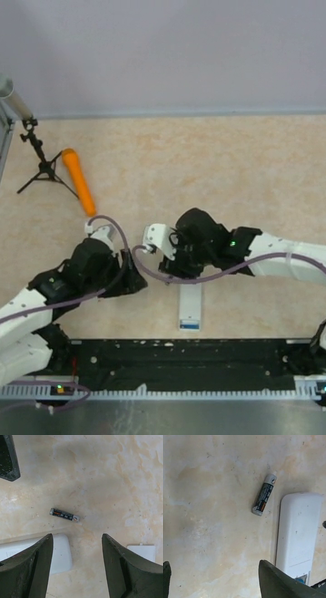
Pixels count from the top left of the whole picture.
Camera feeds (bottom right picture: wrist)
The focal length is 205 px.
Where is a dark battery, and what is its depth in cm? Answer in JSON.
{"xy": [263, 494], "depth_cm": 20.3}
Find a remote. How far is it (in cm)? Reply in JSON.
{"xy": [297, 534], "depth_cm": 22.9}
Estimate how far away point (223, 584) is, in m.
0.220
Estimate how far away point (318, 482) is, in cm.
25.1
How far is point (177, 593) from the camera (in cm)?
19.4
